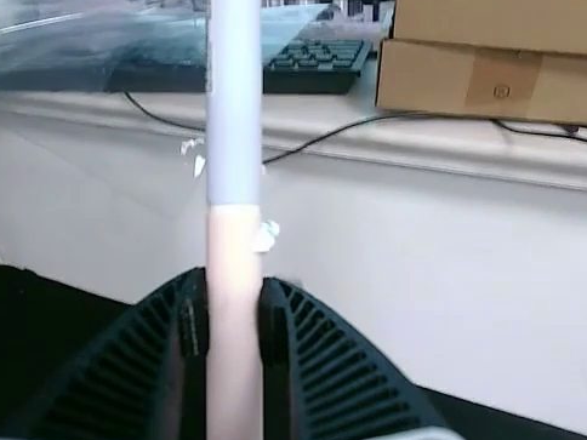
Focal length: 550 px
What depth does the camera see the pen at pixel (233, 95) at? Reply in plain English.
Along the camera's viewing axis, the pen at pixel (233, 95) is 13.4 centimetres out.
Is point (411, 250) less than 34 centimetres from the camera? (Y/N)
N.
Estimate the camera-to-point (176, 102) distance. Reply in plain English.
Looking through the camera, point (176, 102) is about 51.6 centimetres away.
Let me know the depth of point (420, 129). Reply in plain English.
The estimated depth of point (420, 129) from the camera is 43.2 centimetres.
